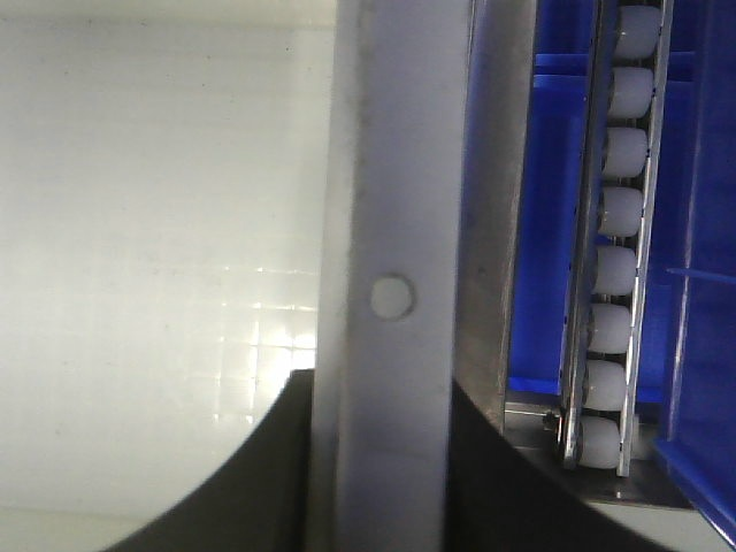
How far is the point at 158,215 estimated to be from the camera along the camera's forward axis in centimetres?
30.0

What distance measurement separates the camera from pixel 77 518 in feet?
0.977

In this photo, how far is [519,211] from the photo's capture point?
12.28 inches

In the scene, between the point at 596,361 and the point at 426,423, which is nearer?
the point at 426,423

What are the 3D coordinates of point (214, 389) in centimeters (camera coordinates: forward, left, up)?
(29.8, 8.0, -6.8)

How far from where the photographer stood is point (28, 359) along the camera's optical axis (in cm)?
30.1

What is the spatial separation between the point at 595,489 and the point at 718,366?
98 millimetres

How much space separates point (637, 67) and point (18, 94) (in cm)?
35.1

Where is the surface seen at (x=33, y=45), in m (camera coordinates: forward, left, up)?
(0.304, 0.177, 0.113)

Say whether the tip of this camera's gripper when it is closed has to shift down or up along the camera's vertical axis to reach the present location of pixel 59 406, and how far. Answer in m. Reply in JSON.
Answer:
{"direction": "down", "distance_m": 0.047}

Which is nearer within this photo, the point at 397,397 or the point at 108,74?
the point at 397,397

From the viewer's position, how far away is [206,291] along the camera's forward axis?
299 millimetres

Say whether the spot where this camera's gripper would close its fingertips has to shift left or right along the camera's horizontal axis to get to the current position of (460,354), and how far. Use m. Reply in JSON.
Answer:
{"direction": "right", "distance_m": 0.050}

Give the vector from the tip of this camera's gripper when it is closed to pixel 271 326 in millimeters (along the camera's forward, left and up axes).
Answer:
(177, 51, -5)

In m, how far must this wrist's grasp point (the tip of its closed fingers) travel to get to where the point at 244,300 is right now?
0.190

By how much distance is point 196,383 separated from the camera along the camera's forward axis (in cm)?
29.9

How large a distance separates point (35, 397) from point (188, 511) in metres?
0.277

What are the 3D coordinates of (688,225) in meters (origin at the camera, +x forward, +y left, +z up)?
(0.337, -0.186, 0.019)

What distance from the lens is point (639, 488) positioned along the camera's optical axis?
13.21 inches

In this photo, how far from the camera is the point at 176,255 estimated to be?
0.983 ft

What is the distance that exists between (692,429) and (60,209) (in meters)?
0.361

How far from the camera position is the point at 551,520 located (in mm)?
69

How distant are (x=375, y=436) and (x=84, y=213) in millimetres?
277

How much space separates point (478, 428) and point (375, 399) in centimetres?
2.6

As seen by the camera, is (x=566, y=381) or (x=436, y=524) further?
(x=566, y=381)
